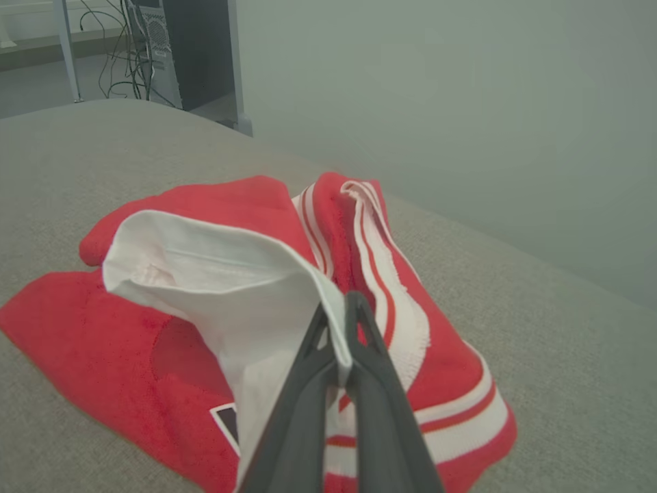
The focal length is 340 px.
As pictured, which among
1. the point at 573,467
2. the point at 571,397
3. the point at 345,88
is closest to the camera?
the point at 573,467

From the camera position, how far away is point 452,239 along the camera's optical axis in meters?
0.300

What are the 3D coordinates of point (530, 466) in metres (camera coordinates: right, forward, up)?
(0.096, 0.155, -0.105)

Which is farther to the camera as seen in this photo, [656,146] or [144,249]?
[656,146]

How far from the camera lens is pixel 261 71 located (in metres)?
0.675

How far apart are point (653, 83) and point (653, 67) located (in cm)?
1.8

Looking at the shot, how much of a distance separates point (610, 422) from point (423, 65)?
49.2 centimetres

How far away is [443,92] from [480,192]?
169 mm

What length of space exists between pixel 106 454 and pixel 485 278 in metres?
0.257

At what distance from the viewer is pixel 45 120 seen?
1.387 ft

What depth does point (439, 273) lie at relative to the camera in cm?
25.7

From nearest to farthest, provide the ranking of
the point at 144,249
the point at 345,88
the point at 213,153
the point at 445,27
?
the point at 144,249, the point at 213,153, the point at 445,27, the point at 345,88

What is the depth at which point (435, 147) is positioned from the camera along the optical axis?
555 mm

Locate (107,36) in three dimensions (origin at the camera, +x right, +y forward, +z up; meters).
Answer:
(-0.938, 1.408, 0.892)

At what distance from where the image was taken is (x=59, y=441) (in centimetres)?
14.8

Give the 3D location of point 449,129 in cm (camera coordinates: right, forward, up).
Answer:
(19.1, 52.7, 18.6)

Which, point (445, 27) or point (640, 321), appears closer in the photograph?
point (640, 321)

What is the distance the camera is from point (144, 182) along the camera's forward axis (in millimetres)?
314

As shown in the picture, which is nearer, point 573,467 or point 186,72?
point 573,467

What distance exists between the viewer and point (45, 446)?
0.480ft

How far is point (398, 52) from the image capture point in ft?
1.672

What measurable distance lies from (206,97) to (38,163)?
102.3 cm

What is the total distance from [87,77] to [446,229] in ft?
5.251
